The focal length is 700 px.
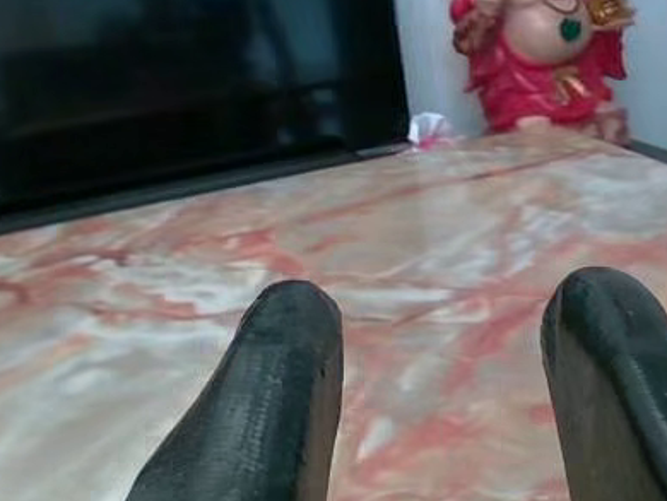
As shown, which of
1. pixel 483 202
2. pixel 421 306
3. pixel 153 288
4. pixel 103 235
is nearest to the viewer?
pixel 421 306

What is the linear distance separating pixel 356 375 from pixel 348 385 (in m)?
0.011

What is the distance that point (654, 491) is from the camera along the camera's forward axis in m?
0.061

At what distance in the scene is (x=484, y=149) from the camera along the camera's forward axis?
0.799m

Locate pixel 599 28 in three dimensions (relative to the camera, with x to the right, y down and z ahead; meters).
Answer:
(0.445, -0.372, 1.128)

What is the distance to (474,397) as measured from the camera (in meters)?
0.337

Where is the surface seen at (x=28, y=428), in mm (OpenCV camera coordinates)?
(-165, 97, 389)

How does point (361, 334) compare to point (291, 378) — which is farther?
point (361, 334)

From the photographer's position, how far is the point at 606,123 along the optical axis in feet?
3.809

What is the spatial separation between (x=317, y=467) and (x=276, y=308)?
0.024 metres

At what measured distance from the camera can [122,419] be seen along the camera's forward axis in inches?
14.96

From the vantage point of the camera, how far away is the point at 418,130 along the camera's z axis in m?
1.206

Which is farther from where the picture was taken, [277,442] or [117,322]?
[117,322]

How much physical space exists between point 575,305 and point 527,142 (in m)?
0.739

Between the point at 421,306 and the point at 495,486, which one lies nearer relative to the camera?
the point at 495,486

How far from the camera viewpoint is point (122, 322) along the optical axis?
50.0 cm

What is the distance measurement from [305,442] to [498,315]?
360 mm

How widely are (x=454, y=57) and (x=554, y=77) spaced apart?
0.693ft

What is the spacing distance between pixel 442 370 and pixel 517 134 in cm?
54.2

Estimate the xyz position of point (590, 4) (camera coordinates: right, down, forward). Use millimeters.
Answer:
(430, -411, 1128)

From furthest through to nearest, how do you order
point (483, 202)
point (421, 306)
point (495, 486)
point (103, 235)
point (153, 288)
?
point (103, 235)
point (483, 202)
point (153, 288)
point (421, 306)
point (495, 486)

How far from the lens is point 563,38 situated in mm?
1121

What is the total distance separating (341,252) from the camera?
55.7 centimetres
